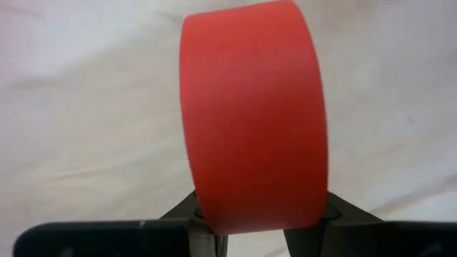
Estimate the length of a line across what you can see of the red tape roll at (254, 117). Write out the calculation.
Actual size ≈ 3.4 cm
Opposite edges: (184, 126), (325, 110)
Size in the image = √((325 − 184)² + (126 − 110)²) = 142 px
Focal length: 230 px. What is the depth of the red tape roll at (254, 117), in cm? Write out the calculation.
Distance = focal length × actual size ÷ size in the image = 230 × 3.4 ÷ 142 = 5.5 cm
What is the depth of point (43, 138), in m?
0.153
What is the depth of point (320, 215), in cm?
6.1
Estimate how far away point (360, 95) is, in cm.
15.8
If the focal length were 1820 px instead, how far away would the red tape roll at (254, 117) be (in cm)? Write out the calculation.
Distance = focal length × actual size ÷ size in the image = 1820 × 3.4 ÷ 142 = 43.6 cm
